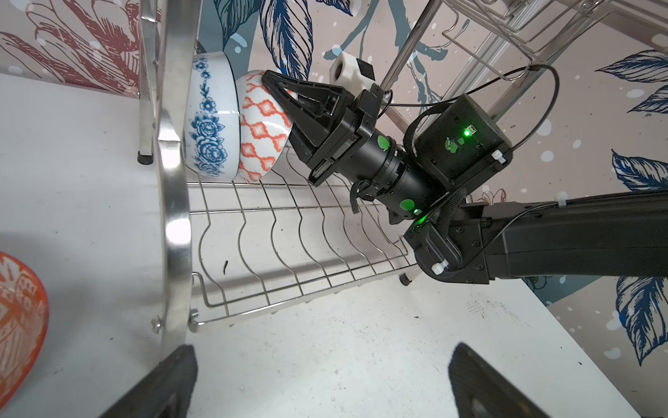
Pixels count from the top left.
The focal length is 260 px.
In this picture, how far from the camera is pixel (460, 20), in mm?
It's about 609 mm away.
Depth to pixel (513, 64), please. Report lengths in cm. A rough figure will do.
I'd estimate 66 cm.
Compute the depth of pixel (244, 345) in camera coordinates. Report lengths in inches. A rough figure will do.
9 in.
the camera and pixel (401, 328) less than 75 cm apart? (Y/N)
Y
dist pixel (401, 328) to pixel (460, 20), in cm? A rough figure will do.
Somewhere around 64 cm.
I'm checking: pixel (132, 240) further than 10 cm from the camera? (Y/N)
Y
